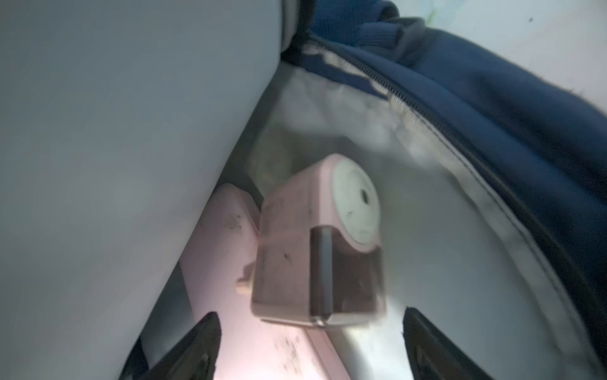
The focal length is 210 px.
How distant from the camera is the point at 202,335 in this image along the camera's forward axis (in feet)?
0.260

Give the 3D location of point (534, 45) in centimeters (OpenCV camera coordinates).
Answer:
(15.9, -10.1, 15.0)

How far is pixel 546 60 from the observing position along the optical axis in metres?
0.146

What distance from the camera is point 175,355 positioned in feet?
0.226

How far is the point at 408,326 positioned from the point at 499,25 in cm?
21.6

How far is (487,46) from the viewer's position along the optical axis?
6.45 inches

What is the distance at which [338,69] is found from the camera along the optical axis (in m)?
0.120

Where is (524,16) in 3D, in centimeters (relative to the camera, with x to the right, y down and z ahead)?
(15.8, -12.6, 15.7)

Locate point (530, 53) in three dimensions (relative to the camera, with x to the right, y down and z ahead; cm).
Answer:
(15.7, -9.7, 15.0)

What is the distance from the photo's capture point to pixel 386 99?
0.367 feet

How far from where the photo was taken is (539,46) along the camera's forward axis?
0.489ft

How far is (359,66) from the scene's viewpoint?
109 mm

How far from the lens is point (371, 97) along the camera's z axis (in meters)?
0.117
